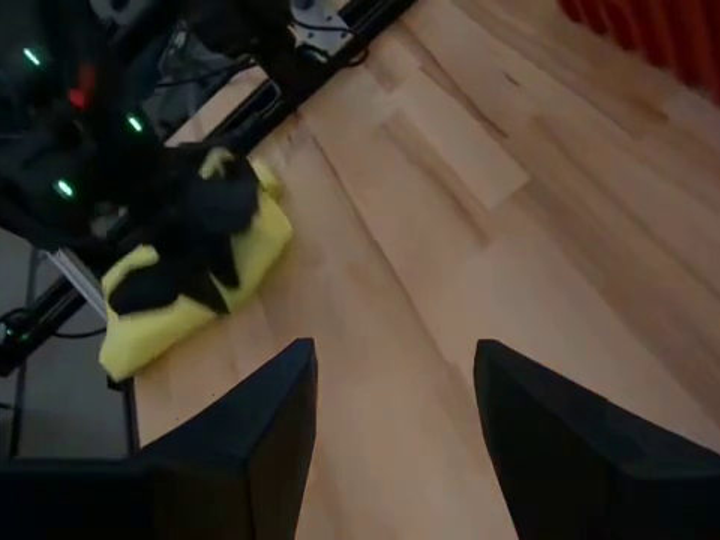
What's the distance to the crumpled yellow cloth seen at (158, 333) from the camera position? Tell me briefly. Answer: Maybe 53.3 cm.
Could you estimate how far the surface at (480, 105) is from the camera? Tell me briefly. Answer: Looks like 45.4 cm.
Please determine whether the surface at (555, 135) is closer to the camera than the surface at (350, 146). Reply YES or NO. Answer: YES
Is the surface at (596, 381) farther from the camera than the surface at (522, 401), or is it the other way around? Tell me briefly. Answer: Looks like the surface at (596, 381).
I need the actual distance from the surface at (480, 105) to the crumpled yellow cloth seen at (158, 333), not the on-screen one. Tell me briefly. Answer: roughly 40.9 cm
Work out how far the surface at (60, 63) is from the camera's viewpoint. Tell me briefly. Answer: Around 32.8 cm.
